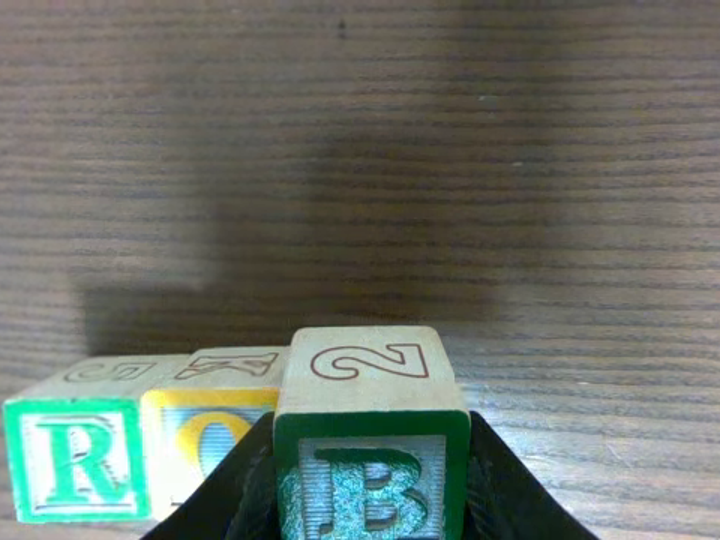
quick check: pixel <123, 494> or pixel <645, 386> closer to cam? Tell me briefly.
Between pixel <123, 494> and pixel <645, 386>, the lens is nearest to pixel <123, 494>.
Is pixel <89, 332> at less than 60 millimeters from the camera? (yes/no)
no
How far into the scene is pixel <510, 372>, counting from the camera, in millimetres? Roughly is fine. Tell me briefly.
The depth of pixel <510, 372> is 125 millimeters.
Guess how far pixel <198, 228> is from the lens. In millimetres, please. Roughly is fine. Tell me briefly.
The distance between the lens and pixel <198, 228> is 125 millimeters.
